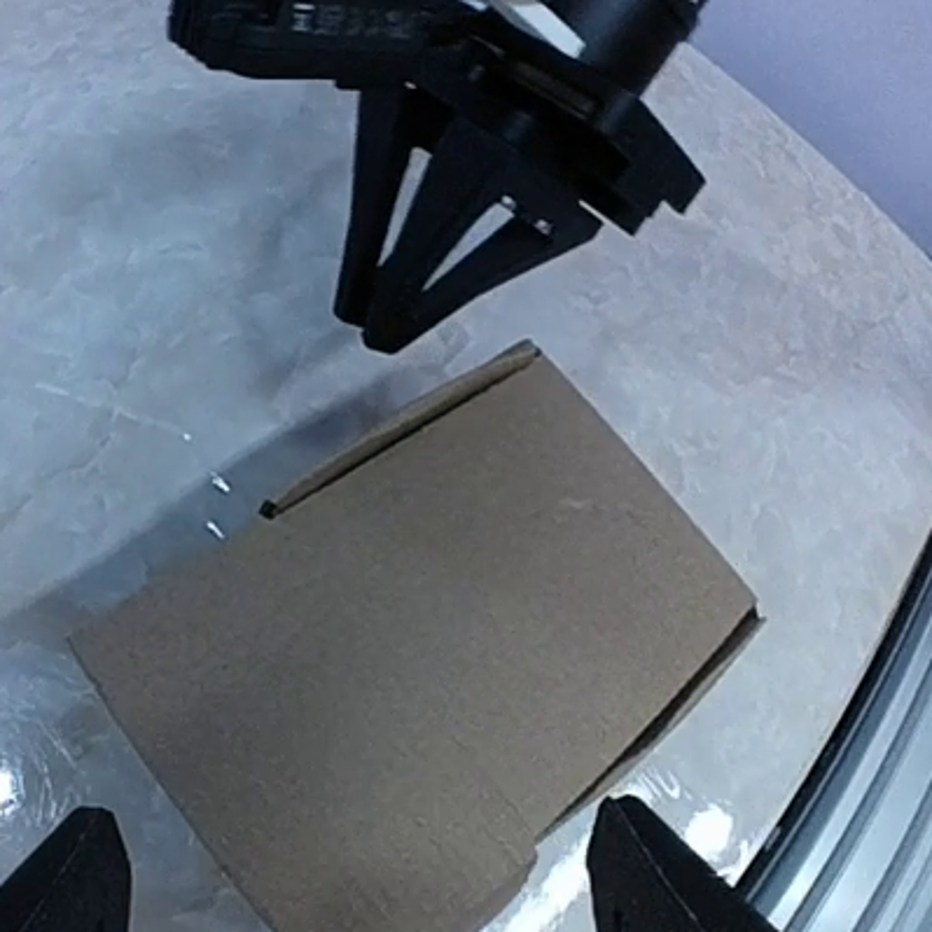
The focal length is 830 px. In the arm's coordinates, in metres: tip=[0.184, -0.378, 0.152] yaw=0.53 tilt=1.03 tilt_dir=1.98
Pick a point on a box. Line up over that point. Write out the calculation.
Box: pixel (454, 631)
Going straight down, the gripper lands at: (284, 870)
Offset right in the image ≈ 0.041 m
Offset up in the image ≈ 0.057 m
Image right, in the arm's axes = (cos(yaw), sin(yaw)) = (cos(0.53), sin(0.53)) = (0.863, 0.506)
Image up, in the arm's axes = (-sin(yaw), cos(yaw)) = (-0.506, 0.863)
Move = offset right * image right + offset up * image up = 0.041 * (0.863, 0.506) + 0.057 * (-0.506, 0.863) = (0.007, 0.070) m
Target = tip + move = (0.184, -0.378) + (0.007, 0.070) = (0.191, -0.308) m
Length of the move = sqrt(0.007^2 + 0.070^2) = 0.070 m
Lined up before moving (within 0.02 m)? 0.070 >= 0.02, so no
